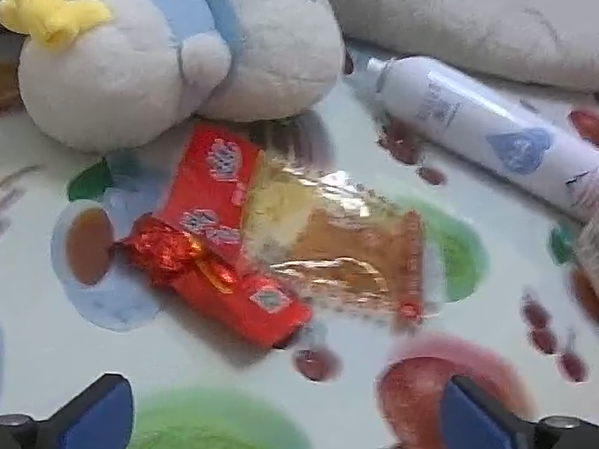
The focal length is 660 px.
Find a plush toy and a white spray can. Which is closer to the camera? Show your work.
Plush toy: pixel (119, 63), depth ≈ 32.4 cm
White spray can: pixel (449, 107), depth ≈ 48.6 cm
Depths: 32.4 < 48.6
Closer: plush toy
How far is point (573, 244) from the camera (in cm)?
47.4
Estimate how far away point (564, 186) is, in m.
0.484
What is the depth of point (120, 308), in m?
0.313
